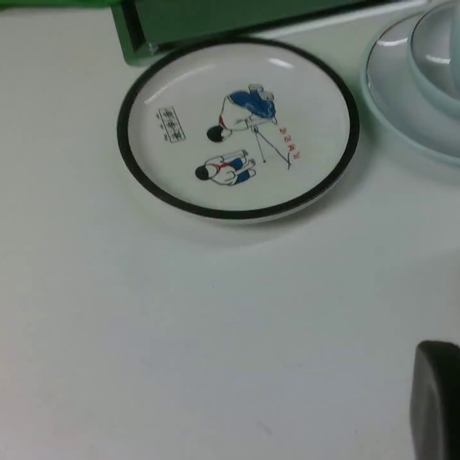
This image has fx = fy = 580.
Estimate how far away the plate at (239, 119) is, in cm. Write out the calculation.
Physical span ≈ 18.8 cm
Edges: (118, 118), (357, 140)
Span in the image = sqrt((357 - 118)^2 + (140 - 118)^2) = 240 px
Depth = focal length * physical span / span in the image = 580 * 18.8 / 240 = 45.4 cm
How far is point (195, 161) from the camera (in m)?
0.454
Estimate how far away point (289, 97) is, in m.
0.488
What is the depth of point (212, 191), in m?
0.439
